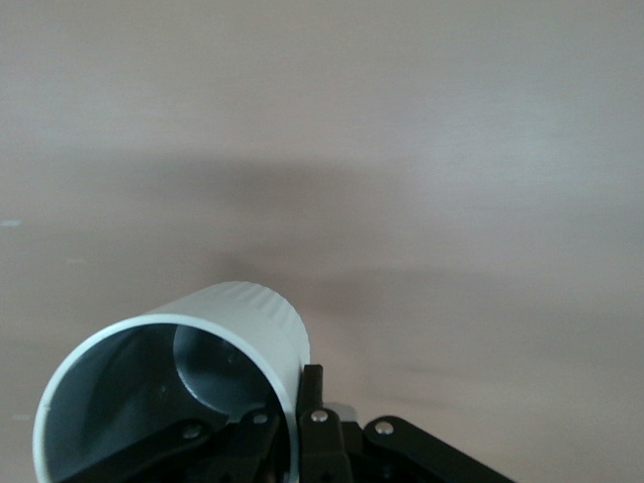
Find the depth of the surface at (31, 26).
286mm or so.
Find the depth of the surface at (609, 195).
256mm or so.
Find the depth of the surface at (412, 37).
253mm or so.
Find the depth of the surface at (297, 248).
293mm or so.
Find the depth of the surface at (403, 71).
258mm or so.
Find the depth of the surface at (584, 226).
262mm or so.
